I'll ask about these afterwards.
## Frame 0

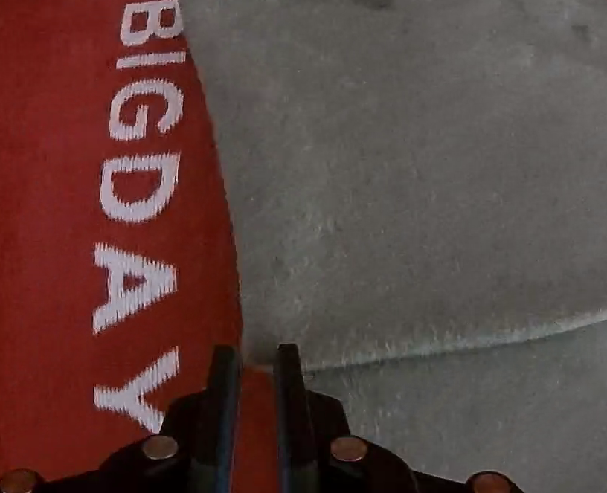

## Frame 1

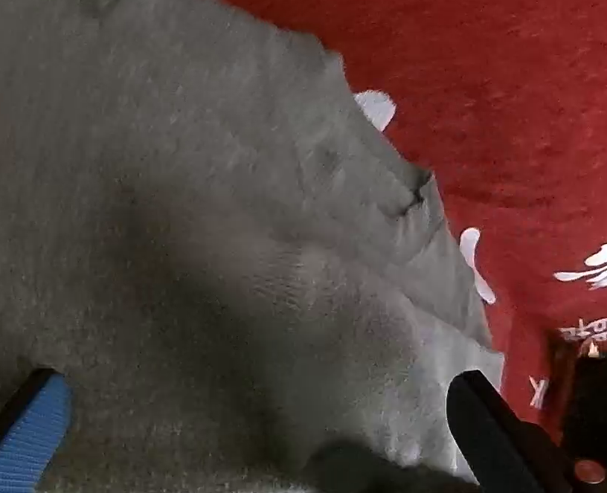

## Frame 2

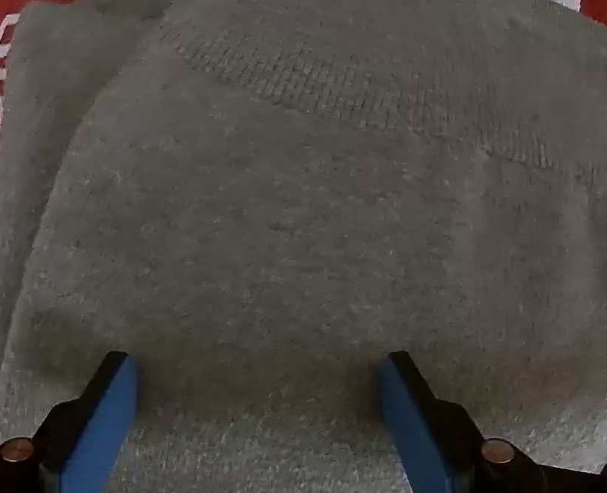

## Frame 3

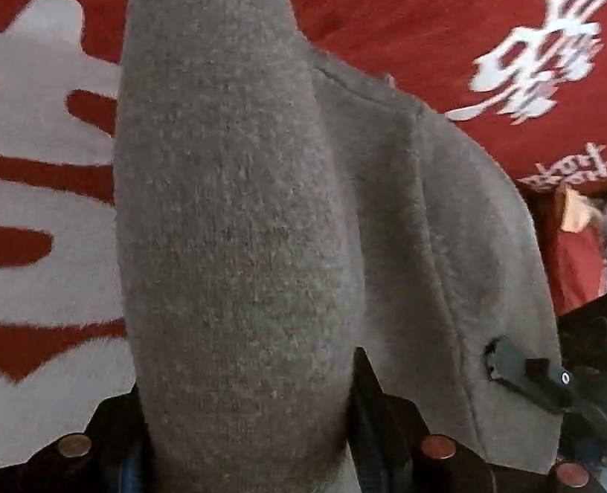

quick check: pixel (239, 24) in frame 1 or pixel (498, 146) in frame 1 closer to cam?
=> pixel (239, 24) in frame 1
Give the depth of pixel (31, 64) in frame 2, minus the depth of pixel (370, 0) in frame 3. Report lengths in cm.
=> -9.4
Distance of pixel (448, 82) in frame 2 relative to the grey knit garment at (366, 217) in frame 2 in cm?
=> 7.2
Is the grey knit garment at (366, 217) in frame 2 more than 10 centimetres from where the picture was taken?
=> yes
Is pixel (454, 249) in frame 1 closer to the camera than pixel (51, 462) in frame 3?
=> no
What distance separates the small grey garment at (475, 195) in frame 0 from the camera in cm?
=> 16.9
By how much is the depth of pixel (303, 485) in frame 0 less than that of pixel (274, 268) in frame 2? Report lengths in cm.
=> 5.9
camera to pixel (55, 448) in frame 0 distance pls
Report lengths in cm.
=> 15.0
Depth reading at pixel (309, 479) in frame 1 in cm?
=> 18.4
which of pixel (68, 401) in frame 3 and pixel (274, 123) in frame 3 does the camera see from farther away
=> pixel (68, 401) in frame 3
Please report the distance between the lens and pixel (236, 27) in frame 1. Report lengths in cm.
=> 18.6
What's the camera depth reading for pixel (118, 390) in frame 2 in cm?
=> 9.9
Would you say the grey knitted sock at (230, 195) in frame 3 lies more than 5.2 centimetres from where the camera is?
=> yes
